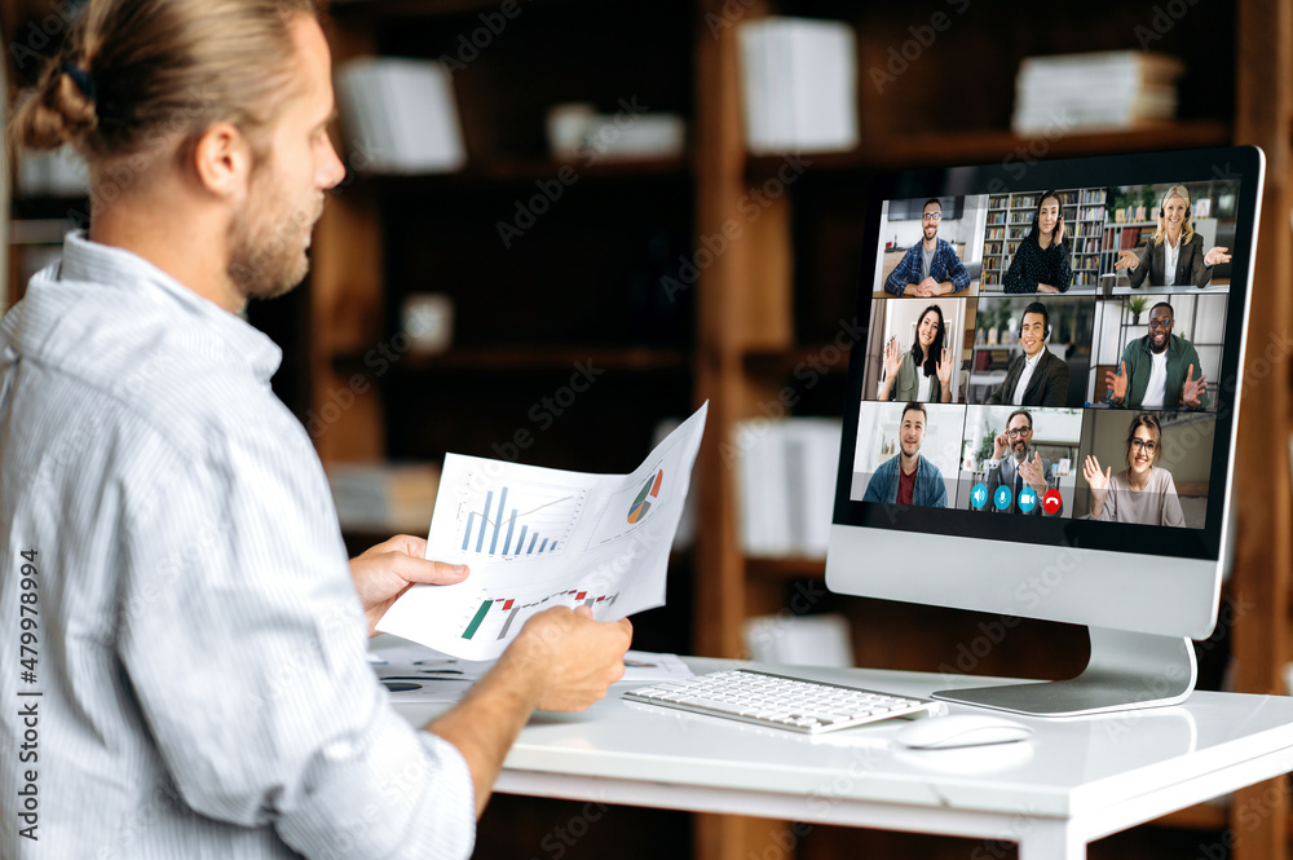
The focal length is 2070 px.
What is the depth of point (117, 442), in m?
1.429
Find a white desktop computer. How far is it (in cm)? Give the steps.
Position in the image: (1051, 408)
Edge pixels: (1032, 710), (1071, 159)
Size in the image = √((1071 − 1032)² + (710 − 159)²) = 552 px
Actual size ≈ 47.2 cm
Depth = focal length × actual size / size in the image = 2070 × 47.2 / 552 = 177.0 cm
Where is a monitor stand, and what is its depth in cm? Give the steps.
Position in the image: (1102, 679)
Edge pixels: (934, 697), (1195, 664)
Size in the image = √((1195 − 934)² + (697 − 664)²) = 263 px
Actual size ≈ 22.5 cm
Depth = focal length × actual size / size in the image = 2070 × 22.5 / 263 = 177.1 cm
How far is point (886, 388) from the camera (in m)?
1.871
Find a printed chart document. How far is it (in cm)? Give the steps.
Position in the image: (546, 546)
Edge pixels: (378, 626), (688, 481)
Size in the image = √((688 − 378)² + (626 − 481)²) = 342 px
Actual size ≈ 29.7 cm
Depth = focal length × actual size / size in the image = 2070 × 29.7 / 342 = 179.8 cm
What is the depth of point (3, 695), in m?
1.484
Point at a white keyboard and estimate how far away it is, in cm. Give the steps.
Position in the image: (781, 700)
Edge pixels: (623, 695), (947, 710)
Size in the image = √((947 − 623)² + (710 − 695)²) = 324 px
Actual size ≈ 26.7 cm
Depth = focal length × actual size / size in the image = 2070 × 26.7 / 324 = 170.6 cm
